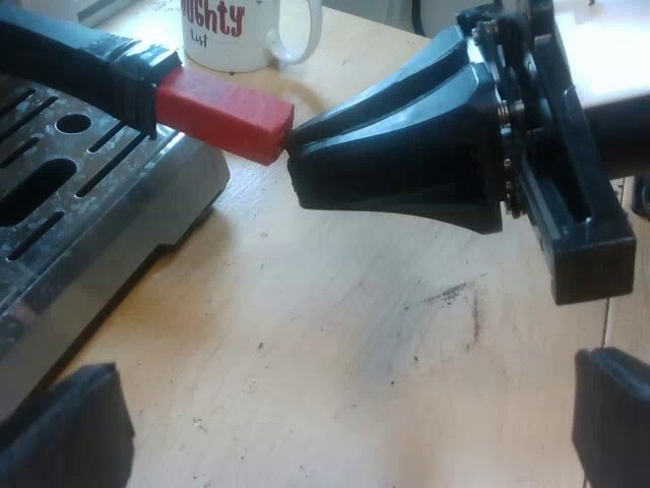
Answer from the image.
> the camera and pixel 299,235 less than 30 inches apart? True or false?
true
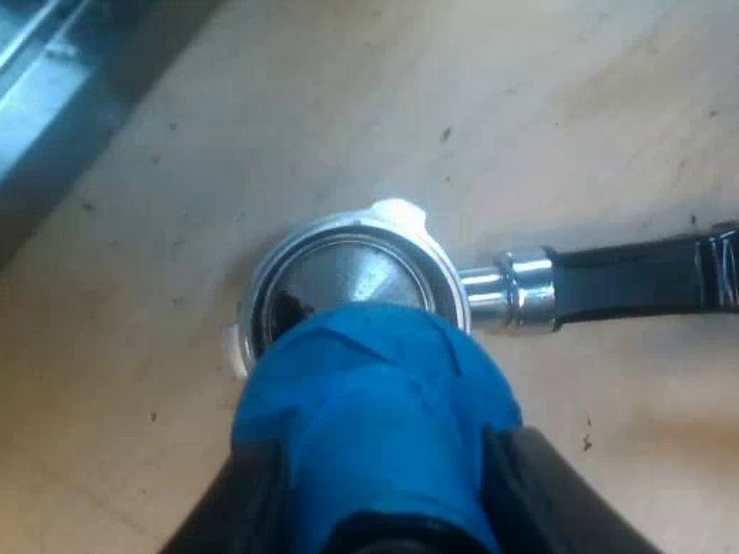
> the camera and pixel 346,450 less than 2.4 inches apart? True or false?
false
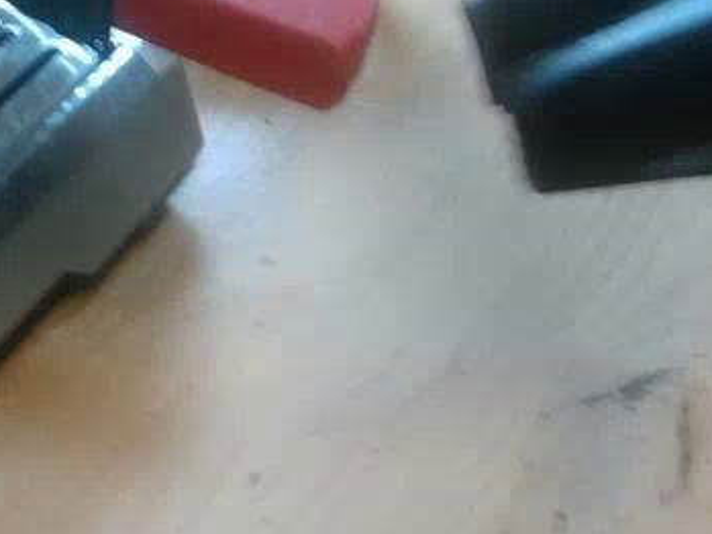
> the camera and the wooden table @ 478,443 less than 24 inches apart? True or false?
true
